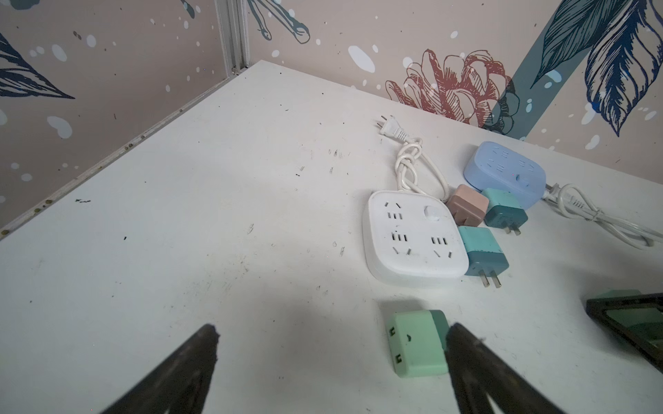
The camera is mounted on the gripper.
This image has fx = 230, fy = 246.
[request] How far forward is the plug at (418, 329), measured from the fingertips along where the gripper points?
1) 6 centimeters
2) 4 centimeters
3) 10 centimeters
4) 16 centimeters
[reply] 1
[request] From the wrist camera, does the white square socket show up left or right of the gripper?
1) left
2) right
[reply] 2
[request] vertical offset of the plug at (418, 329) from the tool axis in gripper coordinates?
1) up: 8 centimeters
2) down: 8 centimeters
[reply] 2
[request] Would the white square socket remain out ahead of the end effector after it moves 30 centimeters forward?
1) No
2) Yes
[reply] 1
